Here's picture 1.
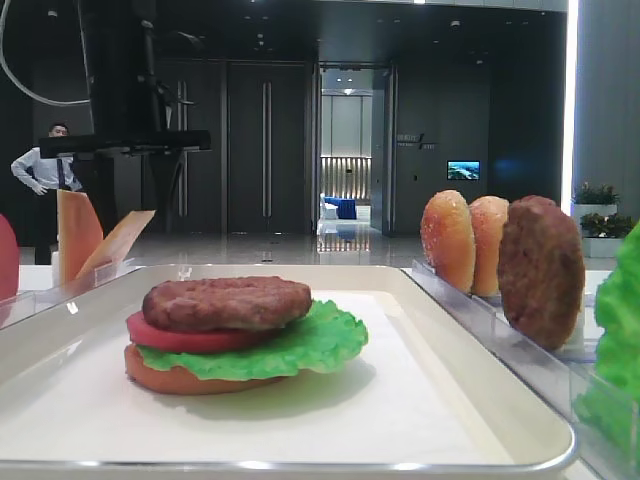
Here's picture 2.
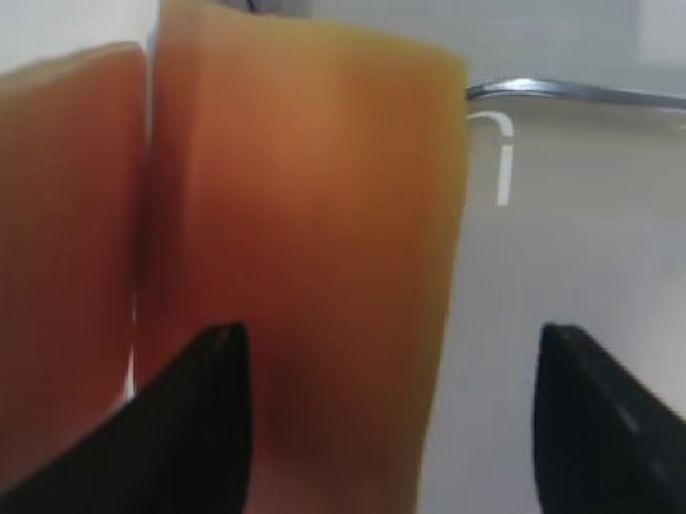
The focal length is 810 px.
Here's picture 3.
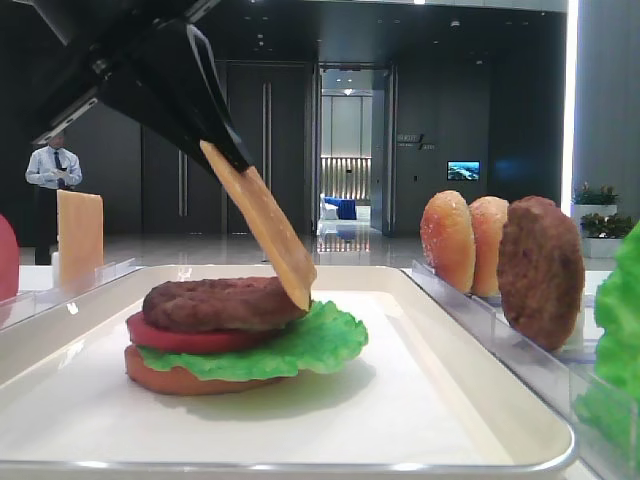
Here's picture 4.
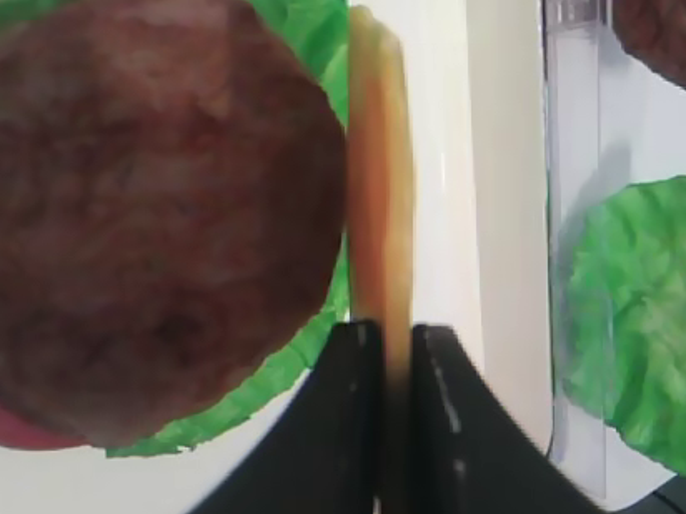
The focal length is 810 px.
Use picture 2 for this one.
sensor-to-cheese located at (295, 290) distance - 11.5 centimeters
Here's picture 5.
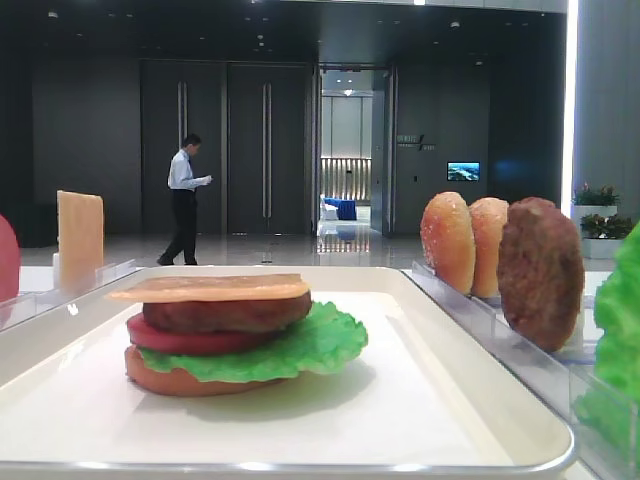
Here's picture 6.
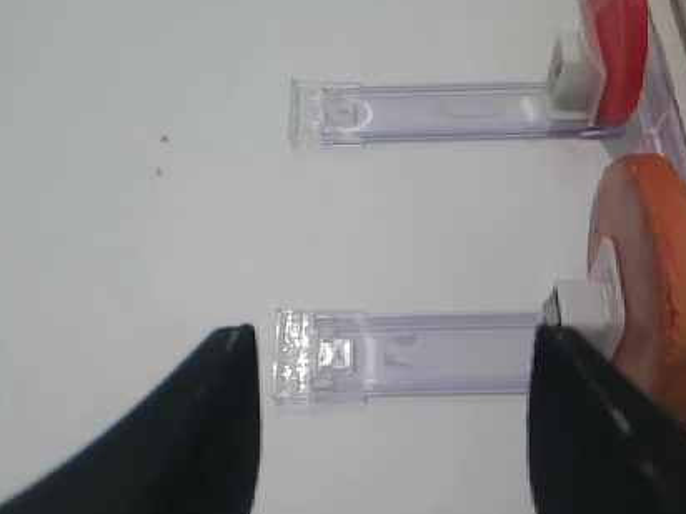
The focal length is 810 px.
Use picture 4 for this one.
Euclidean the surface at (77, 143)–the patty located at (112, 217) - 1.6 centimeters
